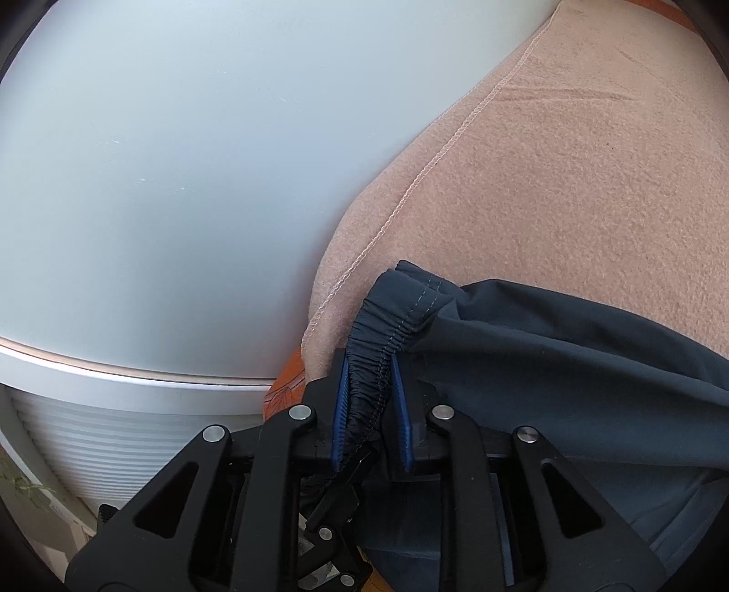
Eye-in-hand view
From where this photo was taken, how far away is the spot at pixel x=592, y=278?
The estimated depth of the spot at pixel x=592, y=278 from the camera is 16.6 cm.
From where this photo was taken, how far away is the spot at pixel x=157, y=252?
The estimated depth of the spot at pixel x=157, y=252 from the camera is 21.3 cm.
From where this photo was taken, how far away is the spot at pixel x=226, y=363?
The estimated depth of the spot at pixel x=226, y=363 from the camera is 35.7 cm.
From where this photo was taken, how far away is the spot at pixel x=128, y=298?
The estimated depth of the spot at pixel x=128, y=298 from the camera is 22.0 cm.
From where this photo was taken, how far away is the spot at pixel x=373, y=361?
The estimated depth of the spot at pixel x=373, y=361 from the camera is 13.2 cm.
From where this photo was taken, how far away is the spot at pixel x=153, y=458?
The estimated depth of the spot at pixel x=153, y=458 from the camera is 30.3 cm.
